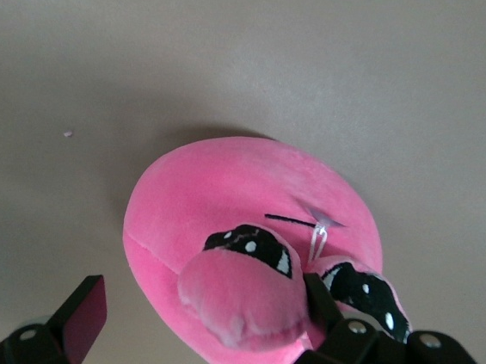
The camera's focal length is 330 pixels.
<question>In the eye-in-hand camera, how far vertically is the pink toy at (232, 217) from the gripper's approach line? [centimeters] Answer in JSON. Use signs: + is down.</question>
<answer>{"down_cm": -1.5}</answer>
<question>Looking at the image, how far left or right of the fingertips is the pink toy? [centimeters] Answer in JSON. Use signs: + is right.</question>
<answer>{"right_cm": 1.6}</answer>
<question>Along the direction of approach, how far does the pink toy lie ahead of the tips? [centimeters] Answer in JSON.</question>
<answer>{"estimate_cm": 5.6}</answer>
